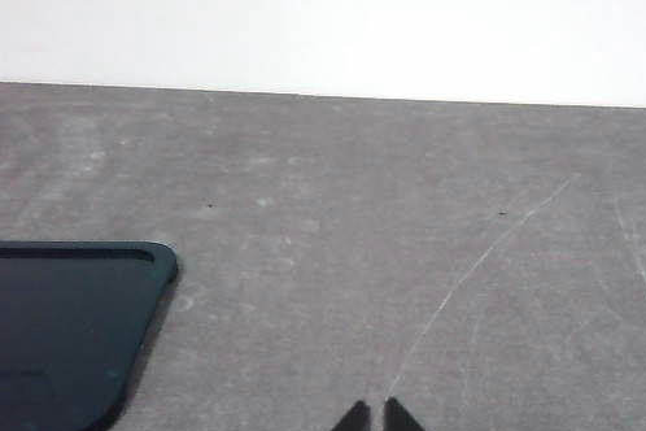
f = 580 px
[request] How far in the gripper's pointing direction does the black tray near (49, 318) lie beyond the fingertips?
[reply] 18.7 cm
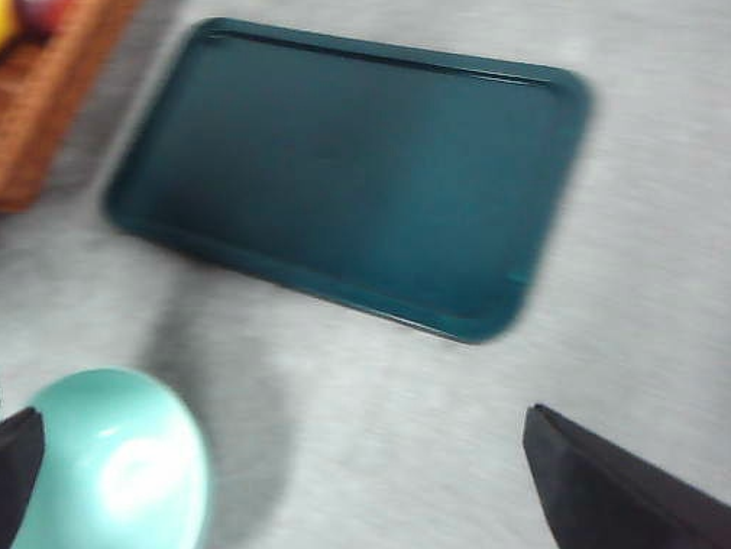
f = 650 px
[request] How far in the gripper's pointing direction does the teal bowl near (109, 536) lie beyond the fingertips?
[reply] 17.1 cm
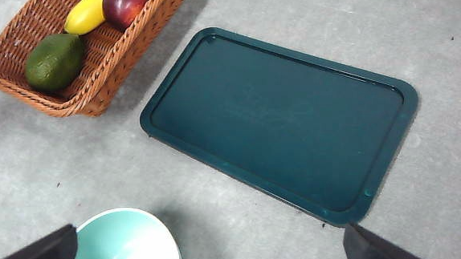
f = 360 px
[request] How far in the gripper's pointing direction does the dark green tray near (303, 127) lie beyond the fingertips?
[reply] 25.6 cm
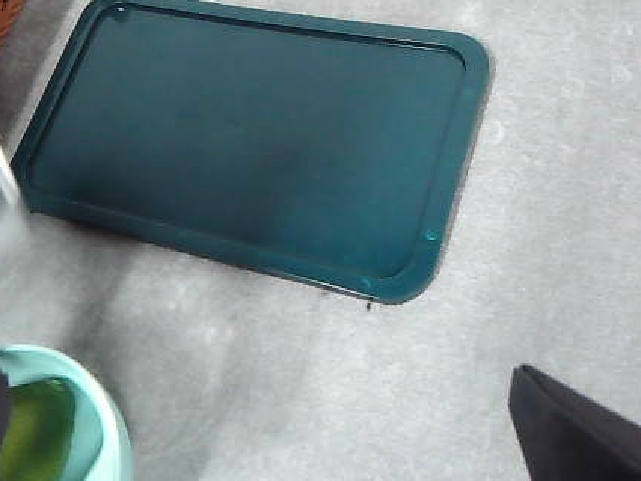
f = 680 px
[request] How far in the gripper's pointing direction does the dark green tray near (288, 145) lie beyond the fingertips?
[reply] 28.3 cm
